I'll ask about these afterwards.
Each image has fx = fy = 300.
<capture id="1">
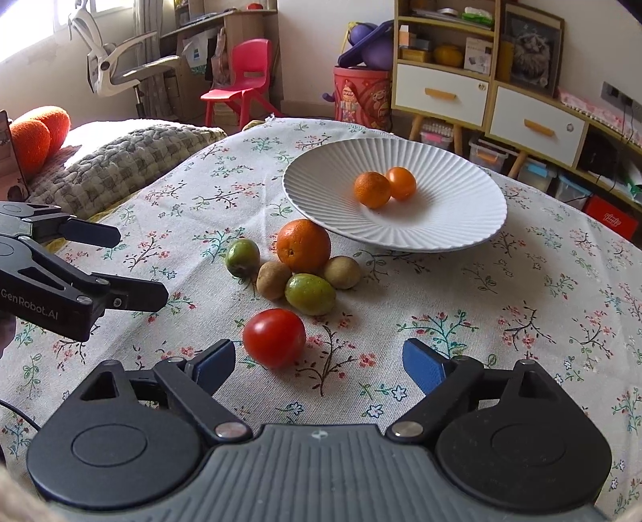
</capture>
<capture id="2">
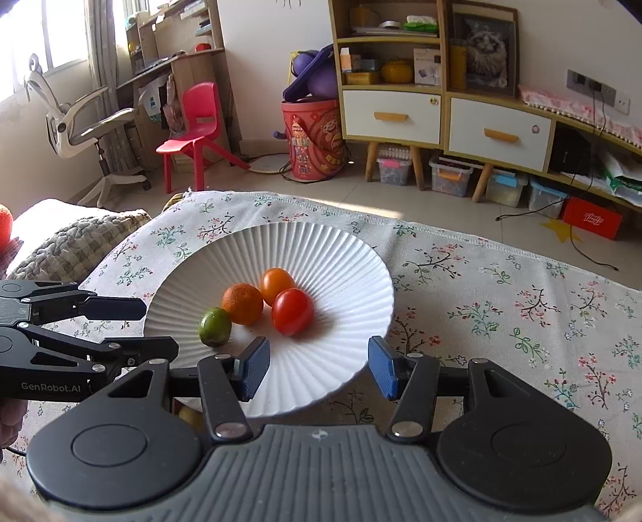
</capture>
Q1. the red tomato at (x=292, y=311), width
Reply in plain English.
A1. Around 3.5 cm, I'd say.

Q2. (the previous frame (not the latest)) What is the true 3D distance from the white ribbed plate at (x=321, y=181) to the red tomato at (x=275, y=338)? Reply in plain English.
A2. ~18.2 cm

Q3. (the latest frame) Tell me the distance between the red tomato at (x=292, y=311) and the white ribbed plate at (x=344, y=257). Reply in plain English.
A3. I'd say 7.6 cm.

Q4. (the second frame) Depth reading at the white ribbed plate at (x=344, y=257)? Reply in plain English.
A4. I'd say 27.2 cm.

